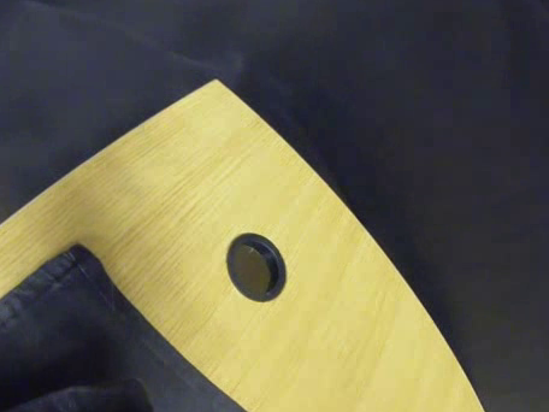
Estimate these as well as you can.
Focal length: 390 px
Q1. I want to know how far the wooden worktop at (x=337, y=349) is from the camera. In mm, please.
A1. 312

Q2. distance from camera to the jeans at (x=48, y=349)? In mm, please.
A2. 162

Q3. How far off is the spot at pixel (x=177, y=282) from whoever took this picture? In mm, please.
A3. 239

Q4. What is the direct line distance between the wooden worktop at (x=337, y=349) and the spot at pixel (x=177, y=282)? In mm, please.
A4. 164

